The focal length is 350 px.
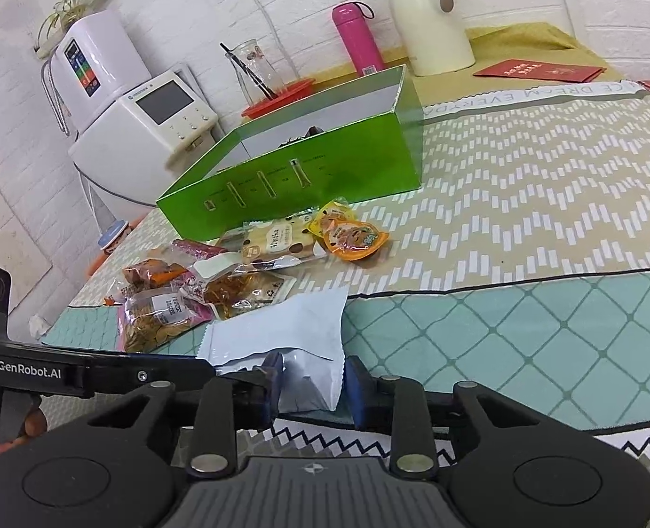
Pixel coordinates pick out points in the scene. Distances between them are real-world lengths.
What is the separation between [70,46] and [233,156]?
71.1 cm

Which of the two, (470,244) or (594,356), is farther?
(470,244)

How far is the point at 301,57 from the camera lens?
0.75 metres

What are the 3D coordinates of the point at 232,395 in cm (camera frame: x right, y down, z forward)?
(-2.4, 3.3, 8.3)

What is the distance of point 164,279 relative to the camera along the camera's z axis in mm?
288

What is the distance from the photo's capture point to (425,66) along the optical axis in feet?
1.90

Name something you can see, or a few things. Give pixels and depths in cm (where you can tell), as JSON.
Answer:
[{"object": "cream thermos", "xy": [430, 21], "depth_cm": 50.6}, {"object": "glass jar", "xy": [275, 97]}, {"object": "red envelope", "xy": [539, 69], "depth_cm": 40.5}]

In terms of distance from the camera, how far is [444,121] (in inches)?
14.43

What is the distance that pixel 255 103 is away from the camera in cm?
72.9

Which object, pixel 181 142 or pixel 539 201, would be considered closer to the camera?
pixel 539 201

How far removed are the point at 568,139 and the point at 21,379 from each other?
399mm

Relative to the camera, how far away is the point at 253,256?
0.26 metres

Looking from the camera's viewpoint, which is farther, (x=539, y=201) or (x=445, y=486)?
(x=539, y=201)

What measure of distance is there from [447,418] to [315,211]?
24.6 cm

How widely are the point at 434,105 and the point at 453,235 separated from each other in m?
0.29

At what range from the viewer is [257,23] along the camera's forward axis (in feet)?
2.32

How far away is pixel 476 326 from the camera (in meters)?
0.16

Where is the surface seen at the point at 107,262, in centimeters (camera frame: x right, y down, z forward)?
(-39.4, -0.6, 54.9)
